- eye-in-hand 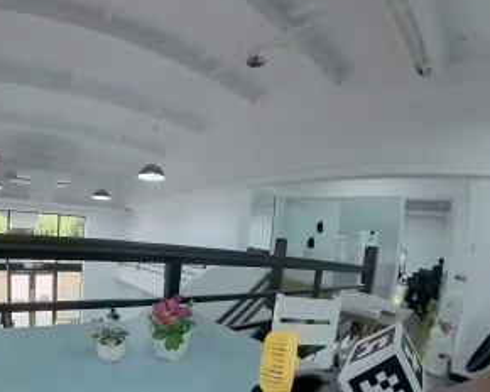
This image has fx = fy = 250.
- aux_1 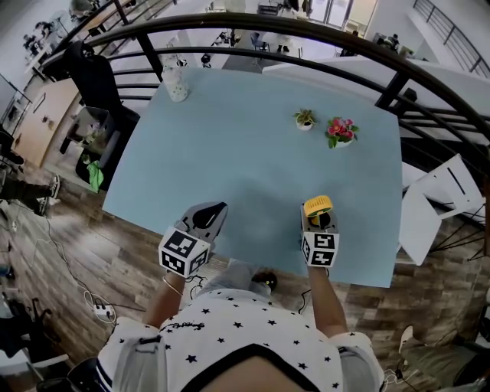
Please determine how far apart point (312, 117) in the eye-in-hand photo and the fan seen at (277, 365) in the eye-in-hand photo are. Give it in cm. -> 446
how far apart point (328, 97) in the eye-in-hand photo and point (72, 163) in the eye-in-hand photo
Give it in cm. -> 570
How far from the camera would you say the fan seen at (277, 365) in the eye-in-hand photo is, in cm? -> 26
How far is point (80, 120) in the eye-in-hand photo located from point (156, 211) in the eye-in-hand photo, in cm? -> 293
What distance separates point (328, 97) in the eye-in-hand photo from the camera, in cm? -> 426
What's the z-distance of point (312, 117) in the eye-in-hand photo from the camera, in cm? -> 437
